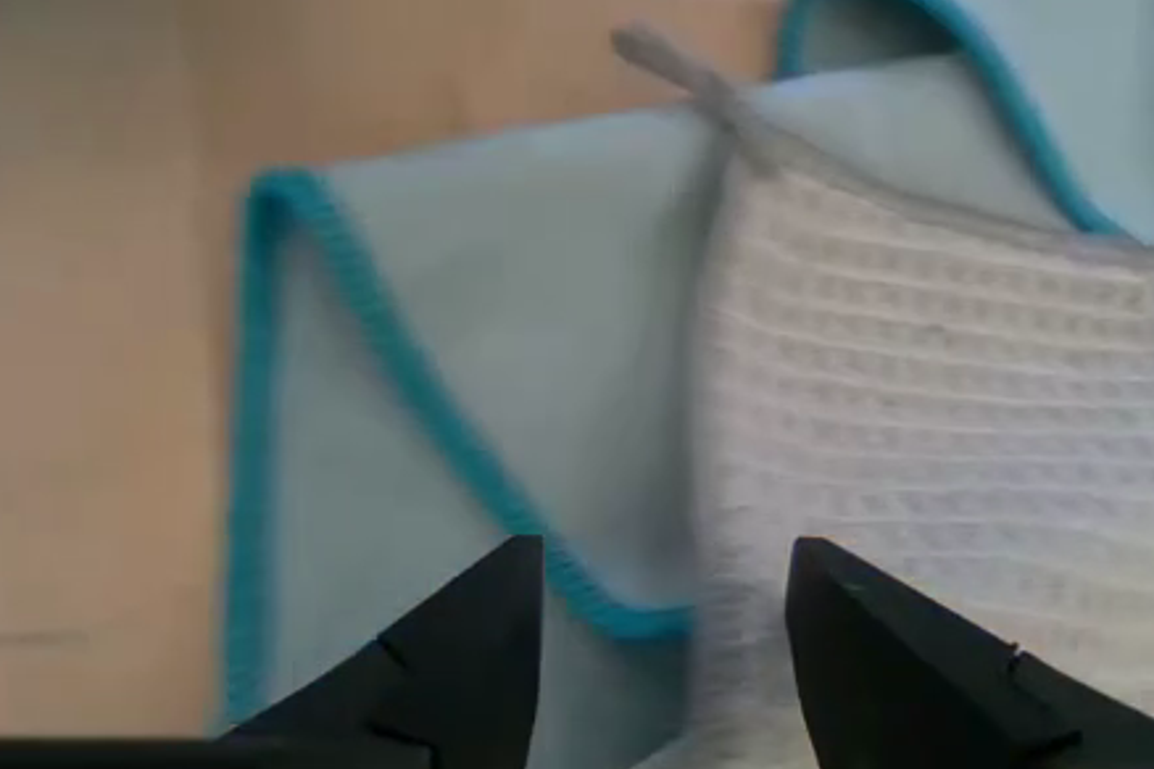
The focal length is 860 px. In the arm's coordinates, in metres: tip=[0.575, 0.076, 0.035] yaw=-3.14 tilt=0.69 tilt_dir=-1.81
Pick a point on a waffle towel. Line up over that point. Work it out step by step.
Waffle towel: at (1010, 446)
Where the gripper would land: (622, 603)
Error right in the picture ≈ 0.073 m
Error up in the picture ≈ 0.030 m
Picture right, in the arm's axes = (cos(yaw), sin(yaw)) = (cos(-3.14), sin(-3.14)) = (-1.000, -0.002)
Picture up, in the arm's axes = (-sin(yaw), cos(yaw)) = (0.002, -1.000)
Move = error right × picture right + error up × picture up = 0.073 × (-1.000, -0.002) + 0.030 × (0.002, -1.000) = (-0.073, -0.030) m
Target = tip + move = (0.575, 0.076) + (-0.073, -0.030) = (0.502, 0.046) m
Length of the move = √((-0.073)² + (-0.030)²) = 0.079 m
Lined up already (within 0.02 m)? 0.079 ≥ 0.02, so no
